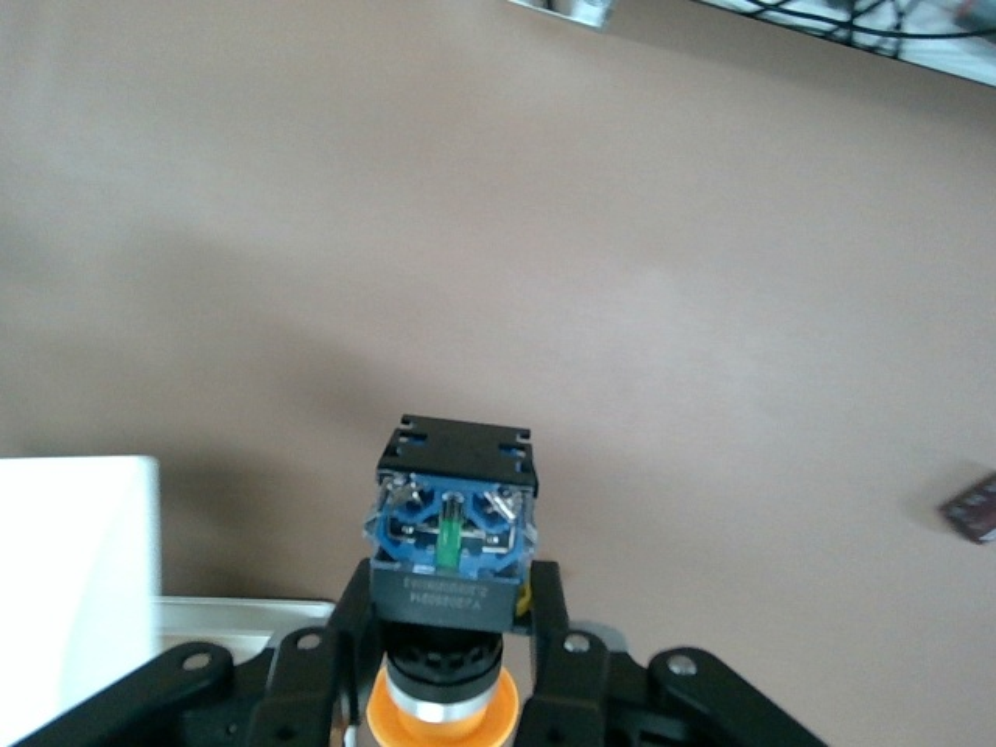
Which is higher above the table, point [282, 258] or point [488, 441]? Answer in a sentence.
The one that's higher is point [488, 441].
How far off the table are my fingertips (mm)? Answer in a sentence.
The tool tip's height over the table is 315mm.
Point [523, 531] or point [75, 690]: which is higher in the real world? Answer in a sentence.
The one that's higher is point [523, 531].
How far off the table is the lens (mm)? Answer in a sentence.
The camera is 476mm above the table.
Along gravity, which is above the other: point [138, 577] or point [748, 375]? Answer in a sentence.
The one that's higher is point [138, 577].
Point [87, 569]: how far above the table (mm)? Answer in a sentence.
Measured up from the table, point [87, 569] is at 221mm.
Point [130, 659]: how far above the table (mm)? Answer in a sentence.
Relative to the table, the height of point [130, 659] is 198mm.
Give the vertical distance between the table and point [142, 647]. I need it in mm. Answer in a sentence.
Point [142, 647] is 193mm above the table.
